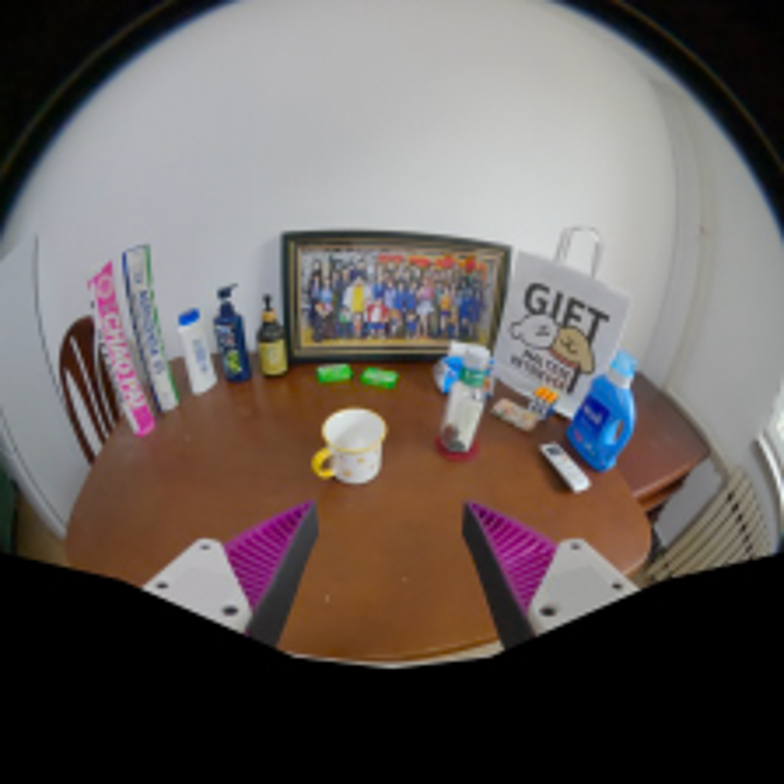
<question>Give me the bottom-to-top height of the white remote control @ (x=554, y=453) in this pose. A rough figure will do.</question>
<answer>21 mm.</answer>
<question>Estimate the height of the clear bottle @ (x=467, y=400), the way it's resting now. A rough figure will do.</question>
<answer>196 mm.</answer>
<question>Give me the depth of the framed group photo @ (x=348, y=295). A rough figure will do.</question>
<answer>737 mm.</answer>
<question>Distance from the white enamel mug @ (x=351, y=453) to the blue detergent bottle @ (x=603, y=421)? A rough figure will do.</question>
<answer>483 mm.</answer>
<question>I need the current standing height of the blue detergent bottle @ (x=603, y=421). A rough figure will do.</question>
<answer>218 mm.</answer>
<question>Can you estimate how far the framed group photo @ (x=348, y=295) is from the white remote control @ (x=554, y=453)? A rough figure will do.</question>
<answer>604 mm.</answer>
